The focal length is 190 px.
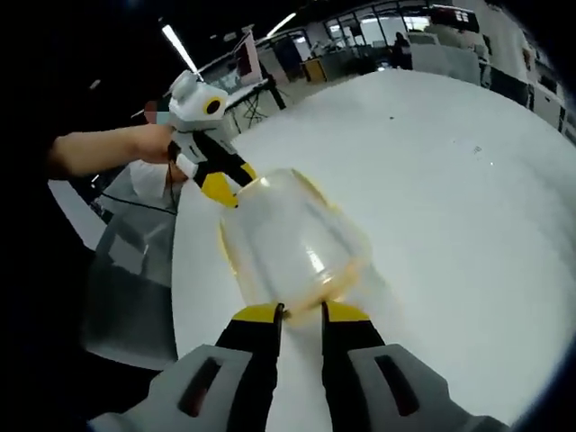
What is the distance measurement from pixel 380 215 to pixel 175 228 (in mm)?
523

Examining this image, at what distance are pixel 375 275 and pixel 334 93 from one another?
73.5cm

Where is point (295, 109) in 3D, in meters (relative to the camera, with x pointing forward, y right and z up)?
(0.653, 0.006, 0.427)

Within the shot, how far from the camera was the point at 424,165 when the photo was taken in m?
0.237

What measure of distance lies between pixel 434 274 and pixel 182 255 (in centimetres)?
43.0

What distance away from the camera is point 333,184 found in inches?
11.54

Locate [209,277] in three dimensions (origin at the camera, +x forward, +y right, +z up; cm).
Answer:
(27.7, -13.7, -9.4)

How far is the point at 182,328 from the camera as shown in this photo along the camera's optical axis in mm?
229

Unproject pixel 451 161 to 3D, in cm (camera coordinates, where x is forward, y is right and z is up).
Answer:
(21.7, 25.1, 9.2)

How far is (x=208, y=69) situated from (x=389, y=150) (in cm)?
650.7

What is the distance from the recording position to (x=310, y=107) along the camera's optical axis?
601mm

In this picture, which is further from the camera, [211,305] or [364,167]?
[364,167]

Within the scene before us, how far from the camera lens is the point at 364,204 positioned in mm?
243

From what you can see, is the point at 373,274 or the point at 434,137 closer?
the point at 373,274

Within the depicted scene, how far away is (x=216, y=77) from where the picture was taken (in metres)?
4.270

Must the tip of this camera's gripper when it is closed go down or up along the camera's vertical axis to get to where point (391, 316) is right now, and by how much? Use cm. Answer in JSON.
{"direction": "down", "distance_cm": 3.6}

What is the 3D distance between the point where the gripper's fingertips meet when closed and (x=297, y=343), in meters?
0.082

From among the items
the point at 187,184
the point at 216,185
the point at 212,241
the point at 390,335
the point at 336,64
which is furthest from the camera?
the point at 336,64

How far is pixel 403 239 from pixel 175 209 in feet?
2.730

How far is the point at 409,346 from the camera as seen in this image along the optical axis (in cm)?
11.9

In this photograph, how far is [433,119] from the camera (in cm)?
29.8

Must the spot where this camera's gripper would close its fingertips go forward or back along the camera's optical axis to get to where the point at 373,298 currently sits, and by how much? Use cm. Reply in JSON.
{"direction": "forward", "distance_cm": 3.8}

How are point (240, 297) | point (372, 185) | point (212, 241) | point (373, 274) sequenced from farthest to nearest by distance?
point (212, 241)
point (372, 185)
point (240, 297)
point (373, 274)

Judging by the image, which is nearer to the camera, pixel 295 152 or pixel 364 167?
pixel 364 167

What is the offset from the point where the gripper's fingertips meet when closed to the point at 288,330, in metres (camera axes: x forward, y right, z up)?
(0.051, -0.017, -0.063)

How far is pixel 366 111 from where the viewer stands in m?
0.423

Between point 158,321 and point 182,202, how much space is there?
39.5 centimetres
